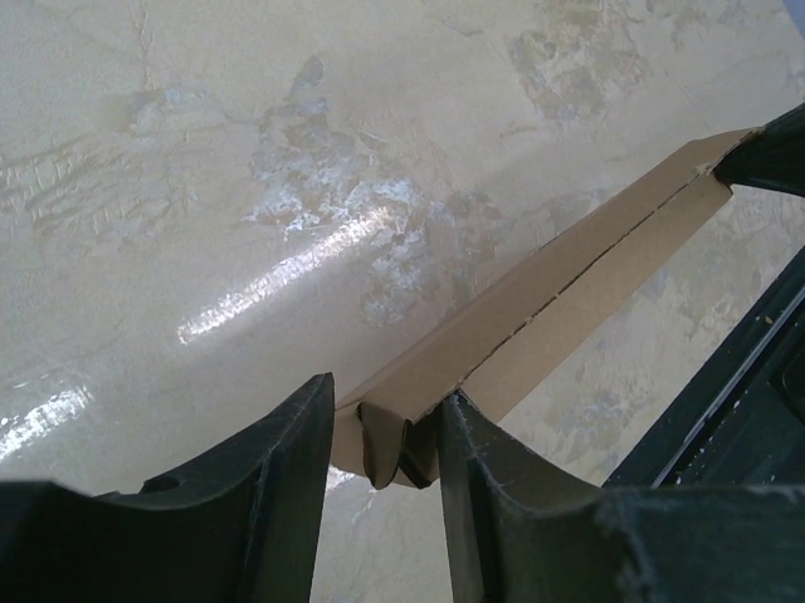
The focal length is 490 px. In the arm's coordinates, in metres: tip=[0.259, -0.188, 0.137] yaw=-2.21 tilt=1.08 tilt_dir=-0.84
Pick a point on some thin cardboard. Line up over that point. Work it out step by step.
Thin cardboard: pixel (523, 325)
Where the gripper would land: (382, 386)
Error right in the picture ≈ 0.046 m
Error up in the picture ≈ 0.020 m
Picture right, in the arm's axes = (cos(yaw), sin(yaw)) = (cos(-2.21), sin(-2.21)) = (-0.597, -0.803)
Picture up, in the arm's axes = (-sin(yaw), cos(yaw)) = (0.803, -0.597)
Move = error right × picture right + error up × picture up = 0.046 × (-0.597, -0.803) + 0.020 × (0.803, -0.597) = (-0.011, -0.049) m
New position = tip + move = (0.259, -0.188) + (-0.011, -0.049) = (0.248, -0.237) m
Distance to move = √((-0.011)² + (-0.049)²) = 0.050 m
Lined up to begin with (within 0.02 m)? 0.050 ≥ 0.02, so no
